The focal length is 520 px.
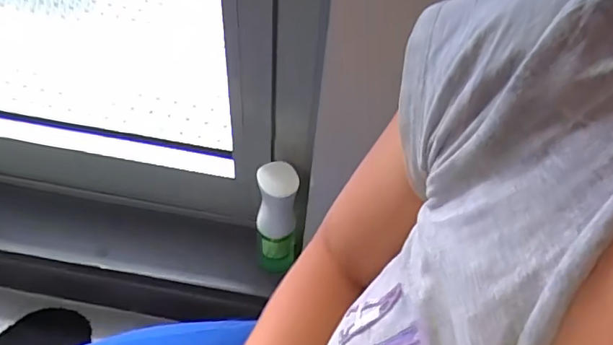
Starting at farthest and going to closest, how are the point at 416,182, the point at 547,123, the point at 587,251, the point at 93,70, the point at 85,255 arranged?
1. the point at 93,70
2. the point at 85,255
3. the point at 416,182
4. the point at 547,123
5. the point at 587,251

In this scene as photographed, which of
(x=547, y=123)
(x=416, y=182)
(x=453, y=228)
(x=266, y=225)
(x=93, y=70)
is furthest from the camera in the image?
(x=93, y=70)

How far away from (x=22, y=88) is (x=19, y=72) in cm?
3.4

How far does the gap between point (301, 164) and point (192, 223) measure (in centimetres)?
22.5

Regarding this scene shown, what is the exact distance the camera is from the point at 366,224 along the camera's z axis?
33.0 cm

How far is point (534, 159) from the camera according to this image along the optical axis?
0.209 meters

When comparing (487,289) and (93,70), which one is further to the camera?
(93,70)

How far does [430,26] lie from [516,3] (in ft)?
0.165

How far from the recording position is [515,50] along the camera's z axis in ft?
0.687

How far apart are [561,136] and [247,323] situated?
0.423 meters

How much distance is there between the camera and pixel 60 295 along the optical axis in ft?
2.567

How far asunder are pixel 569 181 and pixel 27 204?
0.803 m

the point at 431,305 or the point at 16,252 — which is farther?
the point at 16,252

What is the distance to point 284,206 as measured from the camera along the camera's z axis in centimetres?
62.4

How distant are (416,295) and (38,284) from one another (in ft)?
2.336

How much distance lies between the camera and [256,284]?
0.738 meters

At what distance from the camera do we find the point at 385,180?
0.314 m

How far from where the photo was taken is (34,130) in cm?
72.9

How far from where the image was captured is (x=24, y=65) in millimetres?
1112

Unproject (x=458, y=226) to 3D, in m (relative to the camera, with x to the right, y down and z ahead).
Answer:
(0.066, 0.024, 0.228)

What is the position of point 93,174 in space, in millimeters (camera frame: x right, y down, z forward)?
(-308, 3, 754)

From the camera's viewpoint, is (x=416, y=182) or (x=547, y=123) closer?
(x=547, y=123)

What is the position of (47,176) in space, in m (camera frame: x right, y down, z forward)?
(-0.388, 0.006, 0.780)
